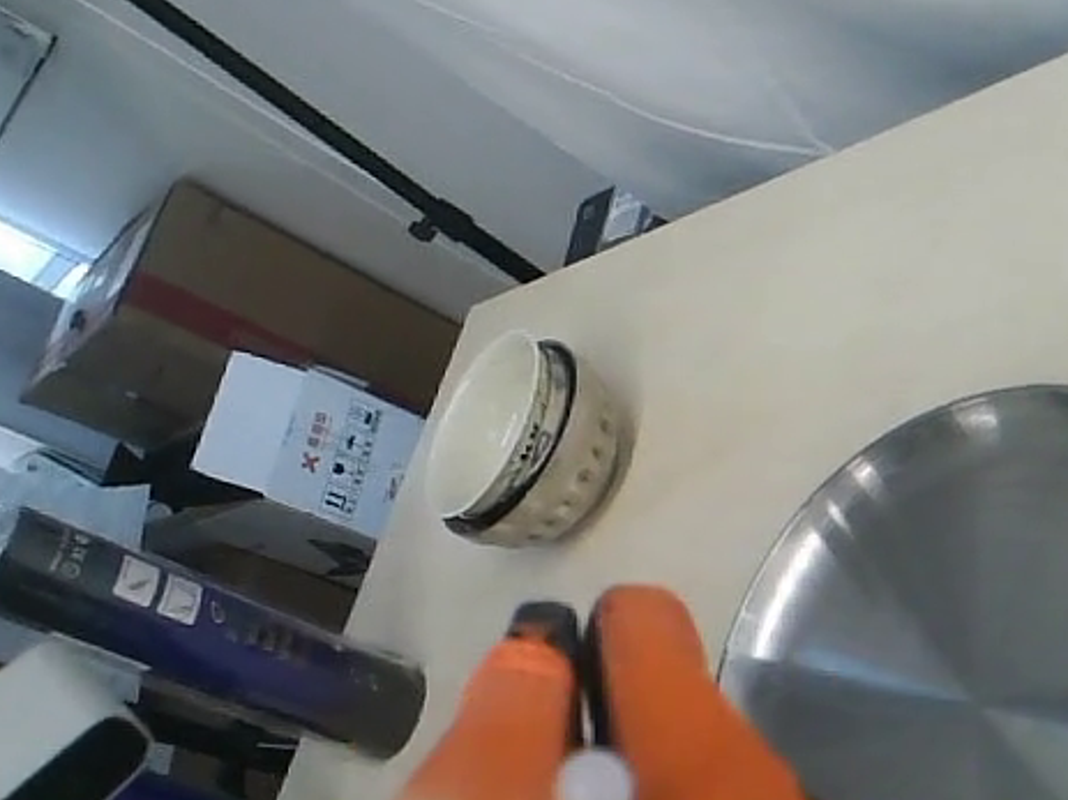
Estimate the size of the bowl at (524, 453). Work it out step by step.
Actual span ≈ 12.8 cm
Edges: (501, 545), (552, 341)
Span in the image = √((552 − 501)² + (545 − 341)²) = 210 px
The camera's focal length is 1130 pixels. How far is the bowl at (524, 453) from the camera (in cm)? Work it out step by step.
Depth = focal length × actual span ÷ span in the image = 1130 × 12.8 ÷ 210 = 68.9 cm
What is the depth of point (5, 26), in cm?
156.5
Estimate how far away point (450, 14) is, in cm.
82.9
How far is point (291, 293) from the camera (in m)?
1.821
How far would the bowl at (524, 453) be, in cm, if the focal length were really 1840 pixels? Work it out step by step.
Depth = focal length × actual span ÷ span in the image = 1840 × 12.8 ÷ 210 = 112.2 cm
